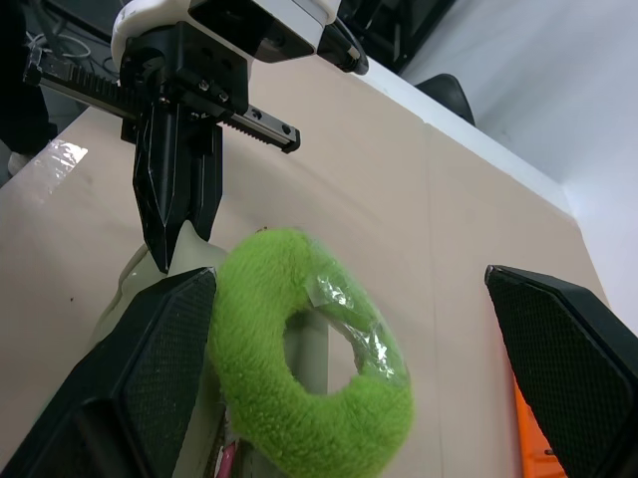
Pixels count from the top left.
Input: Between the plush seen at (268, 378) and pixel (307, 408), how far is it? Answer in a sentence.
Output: The real-world distance between pixel (307, 408) and the plush seen at (268, 378) is approximately 1.2 cm.
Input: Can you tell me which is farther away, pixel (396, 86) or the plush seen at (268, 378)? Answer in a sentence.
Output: Of pixel (396, 86) and the plush seen at (268, 378), the one sitting further away is pixel (396, 86).
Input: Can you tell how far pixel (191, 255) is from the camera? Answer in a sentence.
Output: From the viewpoint of this photo, pixel (191, 255) is 13.5 cm away.
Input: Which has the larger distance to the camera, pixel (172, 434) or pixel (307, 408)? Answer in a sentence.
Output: Seen from the camera, of pixel (172, 434) and pixel (307, 408) the further one is pixel (307, 408).
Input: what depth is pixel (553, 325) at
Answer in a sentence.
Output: From the lens, pixel (553, 325) is about 7.3 cm away.
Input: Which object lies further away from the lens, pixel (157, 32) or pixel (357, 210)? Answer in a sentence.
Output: Checking pixel (157, 32) against pixel (357, 210), the farther from the camera turns out to be pixel (357, 210).
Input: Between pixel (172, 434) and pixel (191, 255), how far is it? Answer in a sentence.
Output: The distance of pixel (191, 255) from pixel (172, 434) is about 7.2 cm.
